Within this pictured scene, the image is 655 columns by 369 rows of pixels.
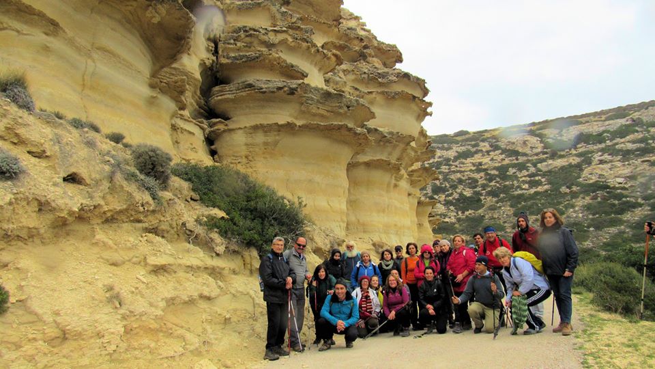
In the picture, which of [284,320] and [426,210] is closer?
[284,320]

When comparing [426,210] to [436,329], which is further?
[426,210]

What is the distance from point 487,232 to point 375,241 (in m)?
9.96

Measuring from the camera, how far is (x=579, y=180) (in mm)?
42875

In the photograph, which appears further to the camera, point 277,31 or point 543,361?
point 277,31

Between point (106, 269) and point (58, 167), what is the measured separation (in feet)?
5.19

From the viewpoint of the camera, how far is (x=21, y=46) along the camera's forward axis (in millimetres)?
8188

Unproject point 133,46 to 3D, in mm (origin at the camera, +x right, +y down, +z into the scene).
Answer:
(-4570, -3237, 10422)

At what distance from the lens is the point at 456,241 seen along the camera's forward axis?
7.58 meters

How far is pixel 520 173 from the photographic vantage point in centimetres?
4912

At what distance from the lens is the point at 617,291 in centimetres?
983

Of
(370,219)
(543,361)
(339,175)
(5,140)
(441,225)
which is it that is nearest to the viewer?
(543,361)

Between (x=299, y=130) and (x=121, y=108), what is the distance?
539 centimetres

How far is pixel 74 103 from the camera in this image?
8.83m

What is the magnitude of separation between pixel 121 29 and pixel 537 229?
9.51 metres

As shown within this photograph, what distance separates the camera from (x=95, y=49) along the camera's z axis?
964 centimetres

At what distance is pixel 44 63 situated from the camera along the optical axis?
8.51 meters

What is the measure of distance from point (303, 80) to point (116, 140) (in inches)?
308

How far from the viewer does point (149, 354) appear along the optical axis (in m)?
5.21

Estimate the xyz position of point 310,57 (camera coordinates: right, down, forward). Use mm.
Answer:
(-647, -4730, 16453)

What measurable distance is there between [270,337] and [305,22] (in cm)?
1648

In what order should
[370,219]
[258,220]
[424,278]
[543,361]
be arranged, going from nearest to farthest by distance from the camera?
[543,361] < [424,278] < [258,220] < [370,219]

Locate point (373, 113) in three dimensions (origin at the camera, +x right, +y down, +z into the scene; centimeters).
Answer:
(167, -257, 1608)
